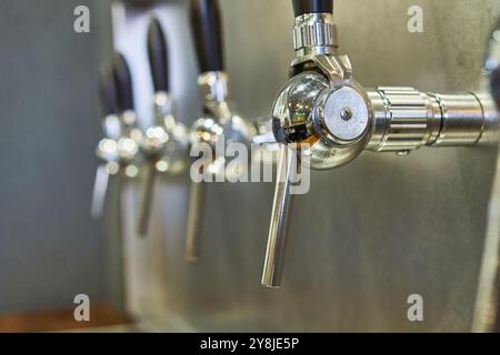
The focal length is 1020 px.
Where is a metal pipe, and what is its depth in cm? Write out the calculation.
Position in the image: (279, 219)
Endpoints: (270, 286), (288, 146)
Apparent size = √((288 - 270)² + (286 - 146)²) = 141 px
Actual size ≈ 8.1 cm
Distance from the camera = focal length × actual size / apparent size = 1020 × 8.1 / 141 = 58.6 cm
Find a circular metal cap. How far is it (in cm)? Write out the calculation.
Position in the image: (343, 114)
Endpoints: (342, 142), (343, 87)
Apparent size = √((343 - 342)² + (142 - 87)²) = 55 px
Actual size ≈ 3.0 cm
Distance from the camera = focal length × actual size / apparent size = 1020 × 3.0 / 55 = 55.6 cm
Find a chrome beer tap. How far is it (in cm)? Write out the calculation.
Position in the image: (162, 129)
Endpoints: (147, 233), (158, 20)
Apparent size = √((158 - 147)² + (233 - 20)²) = 213 px
Actual size ≈ 19.4 cm
Distance from the camera = focal length × actual size / apparent size = 1020 × 19.4 / 213 = 92.9 cm
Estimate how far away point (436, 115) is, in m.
0.596
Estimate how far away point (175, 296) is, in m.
1.059
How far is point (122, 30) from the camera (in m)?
1.046
